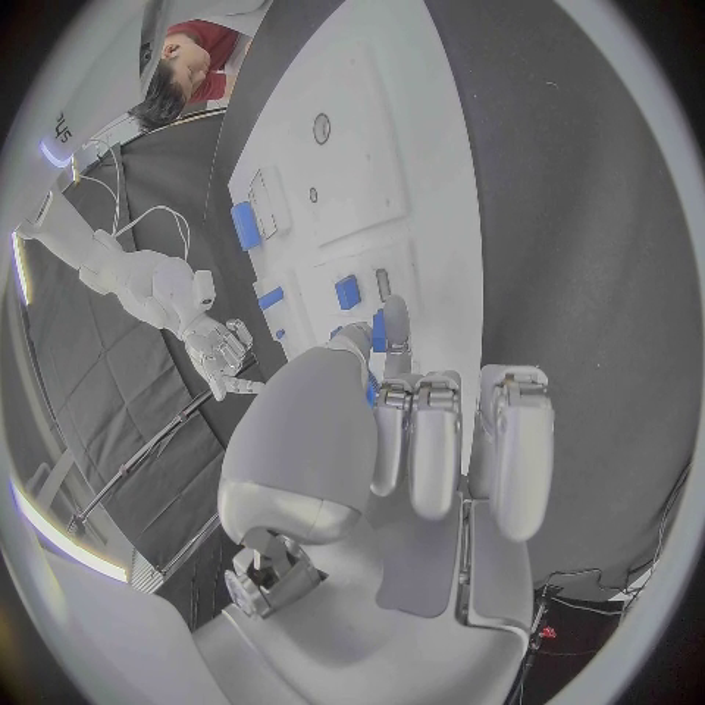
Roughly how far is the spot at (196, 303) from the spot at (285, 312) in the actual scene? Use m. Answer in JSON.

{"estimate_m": 0.159}

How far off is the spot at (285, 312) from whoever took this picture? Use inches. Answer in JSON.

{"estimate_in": 12.1}

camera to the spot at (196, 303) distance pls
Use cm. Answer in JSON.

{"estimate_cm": 27.0}

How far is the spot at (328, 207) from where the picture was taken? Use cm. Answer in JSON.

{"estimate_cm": 16.4}

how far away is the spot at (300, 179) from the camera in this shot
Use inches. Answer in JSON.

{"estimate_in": 6.8}

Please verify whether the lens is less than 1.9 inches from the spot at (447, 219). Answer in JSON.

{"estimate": false}

